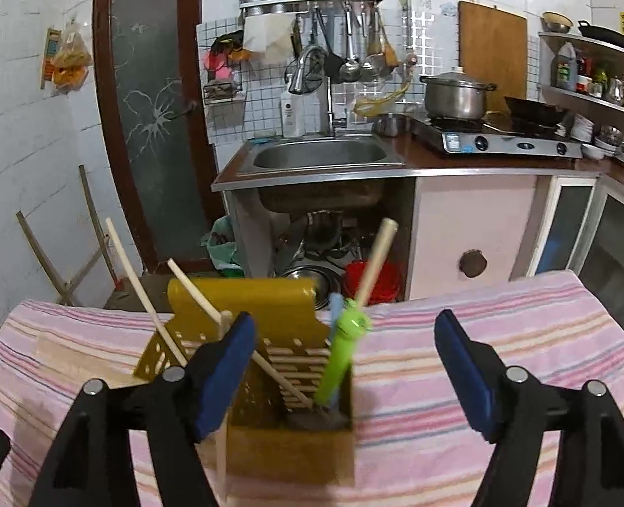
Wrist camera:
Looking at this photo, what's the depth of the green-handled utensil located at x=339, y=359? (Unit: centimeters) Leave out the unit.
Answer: 17.7
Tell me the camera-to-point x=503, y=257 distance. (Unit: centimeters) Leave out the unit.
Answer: 113.8
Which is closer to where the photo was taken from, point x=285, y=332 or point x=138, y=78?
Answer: point x=285, y=332
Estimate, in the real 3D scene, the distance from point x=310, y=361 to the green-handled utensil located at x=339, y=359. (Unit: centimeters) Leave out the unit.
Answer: 4.6
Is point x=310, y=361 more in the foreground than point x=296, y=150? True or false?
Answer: true
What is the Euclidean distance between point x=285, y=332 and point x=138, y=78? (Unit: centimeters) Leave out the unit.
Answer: 155.8
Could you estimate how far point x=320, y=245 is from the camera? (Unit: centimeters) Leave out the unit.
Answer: 133.7
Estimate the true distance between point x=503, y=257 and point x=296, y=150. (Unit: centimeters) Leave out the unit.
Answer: 99.3
